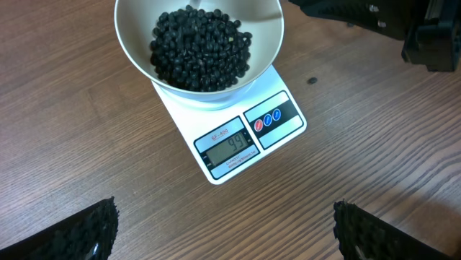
In the gripper's camera frame, the direction toward the white bowl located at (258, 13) is up.
Compared with the fingertips, the white bowl sits off to the side by 1.3 inches right.
Projected onto the approach axis, the distance from the fingertips to the scale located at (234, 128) comes to 7.7 inches.
